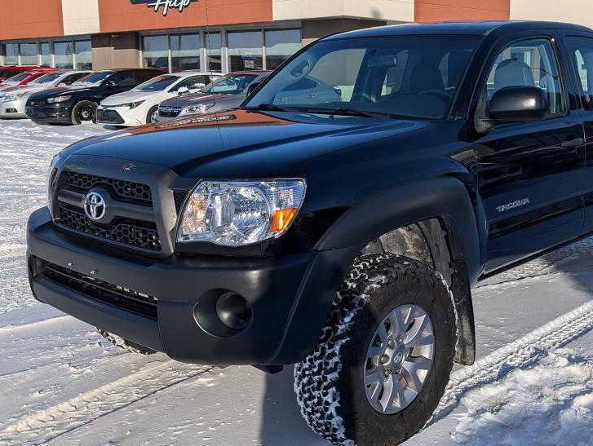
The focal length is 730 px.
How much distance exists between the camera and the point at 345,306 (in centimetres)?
297

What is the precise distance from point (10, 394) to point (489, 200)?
2586mm

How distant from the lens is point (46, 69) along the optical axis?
88.1ft

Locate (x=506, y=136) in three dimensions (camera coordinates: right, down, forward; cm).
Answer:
(110, -45, 369)

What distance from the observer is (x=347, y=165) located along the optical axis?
2.95 m

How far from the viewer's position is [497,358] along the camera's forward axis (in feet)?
13.1

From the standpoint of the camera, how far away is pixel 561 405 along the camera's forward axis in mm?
3418

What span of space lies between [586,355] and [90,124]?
17192 millimetres

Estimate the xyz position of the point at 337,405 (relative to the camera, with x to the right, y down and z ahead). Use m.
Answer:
(0.17, 0.72, 2.94)

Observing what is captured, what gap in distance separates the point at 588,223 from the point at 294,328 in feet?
8.16

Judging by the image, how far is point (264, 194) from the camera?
111 inches

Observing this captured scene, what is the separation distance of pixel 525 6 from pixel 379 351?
86.9 ft

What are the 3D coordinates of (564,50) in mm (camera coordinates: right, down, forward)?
(1691, -1087, 4394)

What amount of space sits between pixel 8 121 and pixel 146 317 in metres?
19.2

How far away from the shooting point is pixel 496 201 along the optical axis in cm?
363

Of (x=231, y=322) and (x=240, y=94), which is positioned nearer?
(x=231, y=322)

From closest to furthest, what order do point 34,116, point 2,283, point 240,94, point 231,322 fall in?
point 231,322, point 2,283, point 240,94, point 34,116

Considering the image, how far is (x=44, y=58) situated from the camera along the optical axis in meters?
37.4

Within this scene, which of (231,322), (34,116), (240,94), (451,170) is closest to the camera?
(231,322)

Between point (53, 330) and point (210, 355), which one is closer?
point (210, 355)

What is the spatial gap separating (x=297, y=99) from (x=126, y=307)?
1758mm

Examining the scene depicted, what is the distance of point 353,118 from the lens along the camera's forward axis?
3.71m
